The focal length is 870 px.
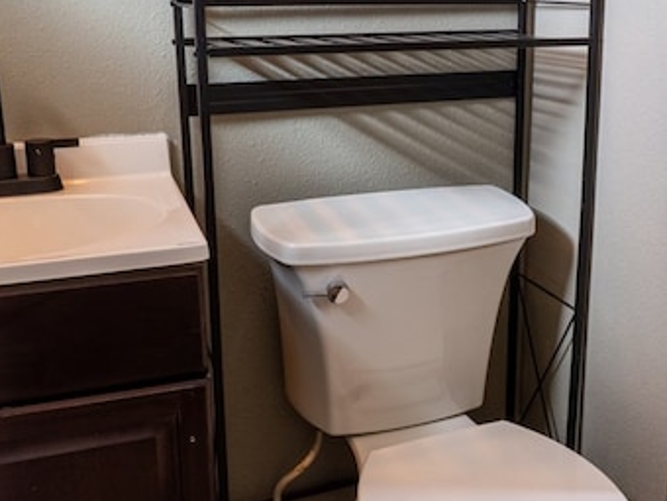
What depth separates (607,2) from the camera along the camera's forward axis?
4.50 feet

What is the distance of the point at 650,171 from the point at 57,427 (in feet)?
3.00

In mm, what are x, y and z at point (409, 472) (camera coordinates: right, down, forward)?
(118, 339, 1351)

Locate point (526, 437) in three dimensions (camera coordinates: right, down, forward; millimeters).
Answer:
(319, 308, 1423)

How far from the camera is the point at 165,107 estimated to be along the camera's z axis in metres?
1.50

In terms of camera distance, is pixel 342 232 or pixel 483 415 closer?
pixel 342 232

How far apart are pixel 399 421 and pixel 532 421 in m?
0.44

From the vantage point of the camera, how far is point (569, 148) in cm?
155

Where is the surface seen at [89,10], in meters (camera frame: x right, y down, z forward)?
(-0.39, -0.39, 1.43)

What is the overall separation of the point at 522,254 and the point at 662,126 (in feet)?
1.80

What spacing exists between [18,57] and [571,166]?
3.12 feet

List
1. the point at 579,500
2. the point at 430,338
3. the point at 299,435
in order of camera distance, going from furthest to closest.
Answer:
1. the point at 299,435
2. the point at 430,338
3. the point at 579,500

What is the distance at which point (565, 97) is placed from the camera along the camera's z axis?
1.55 metres

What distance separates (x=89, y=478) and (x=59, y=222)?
16.2 inches

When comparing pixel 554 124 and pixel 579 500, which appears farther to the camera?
pixel 554 124

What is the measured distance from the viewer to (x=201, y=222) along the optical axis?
1571mm

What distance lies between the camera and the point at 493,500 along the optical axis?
1.26 metres

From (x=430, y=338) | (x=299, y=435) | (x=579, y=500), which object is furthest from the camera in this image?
(x=299, y=435)

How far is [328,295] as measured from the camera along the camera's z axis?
4.50 ft

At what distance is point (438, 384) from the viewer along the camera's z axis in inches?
59.9

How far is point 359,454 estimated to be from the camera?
1.48 metres

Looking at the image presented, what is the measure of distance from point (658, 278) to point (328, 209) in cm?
56
